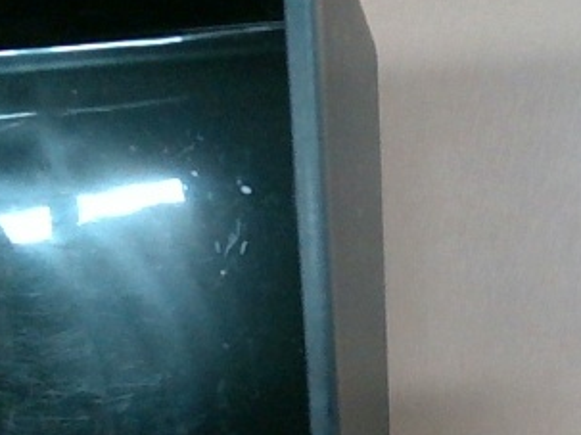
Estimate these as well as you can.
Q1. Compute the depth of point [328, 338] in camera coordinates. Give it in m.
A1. I'd say 0.097m.

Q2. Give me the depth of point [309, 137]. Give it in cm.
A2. Maybe 9.3cm.

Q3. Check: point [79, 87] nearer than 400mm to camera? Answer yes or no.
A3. Yes

